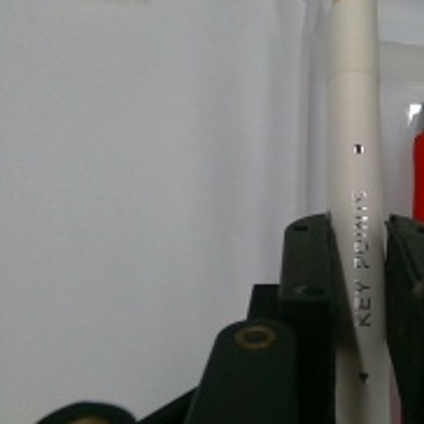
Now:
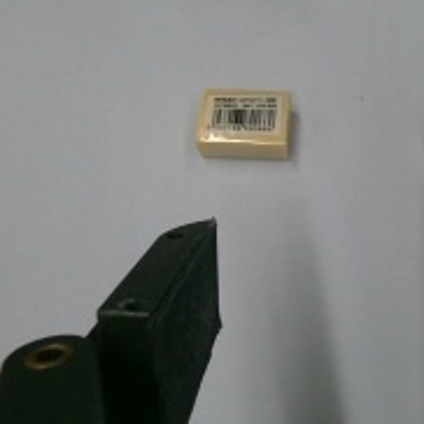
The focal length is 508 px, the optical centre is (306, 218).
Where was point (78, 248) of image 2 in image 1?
out of view
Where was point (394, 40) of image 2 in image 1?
out of view
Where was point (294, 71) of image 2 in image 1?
out of view
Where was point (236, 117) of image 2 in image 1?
out of view
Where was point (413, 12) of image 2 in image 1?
out of view
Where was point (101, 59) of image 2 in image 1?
out of view
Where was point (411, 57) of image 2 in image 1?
out of view
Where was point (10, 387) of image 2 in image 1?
on the gripper
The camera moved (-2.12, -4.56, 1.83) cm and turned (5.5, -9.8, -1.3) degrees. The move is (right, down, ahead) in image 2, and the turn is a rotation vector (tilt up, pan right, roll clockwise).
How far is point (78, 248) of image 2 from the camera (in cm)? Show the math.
Same point in image 1: out of view, so can't triangulate
Estimated depth ≈ 17.8 cm
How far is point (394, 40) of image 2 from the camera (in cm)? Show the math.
Same point in image 1: out of view, so can't triangulate
Estimated depth ≈ 20.7 cm
